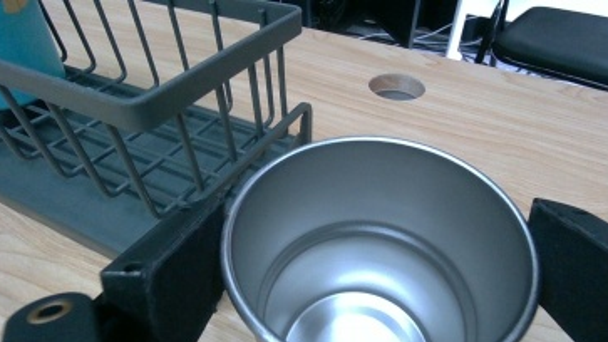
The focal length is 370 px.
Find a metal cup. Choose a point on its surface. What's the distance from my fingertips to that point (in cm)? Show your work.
Where the fingertips would meet: at (366, 222), depth ≈ 11.2 cm
Metal cup: at (381, 264), depth ≈ 13.6 cm
Forward = object depth - fingertip depth = 13.6 - 11.2 = 2.4 cm
Right of the fingertips ≈ 0.7 cm
Down from the fingertips ≈ 1.7 cm
Straight-line distance = √(forward² + right² + down²) = √(2.4² + 0.7² + 1.7²) = 3.0 cm
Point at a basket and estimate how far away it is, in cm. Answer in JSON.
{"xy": [123, 153], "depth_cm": 11.6}
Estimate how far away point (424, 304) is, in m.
0.13
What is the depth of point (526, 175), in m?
0.24
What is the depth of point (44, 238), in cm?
18.9
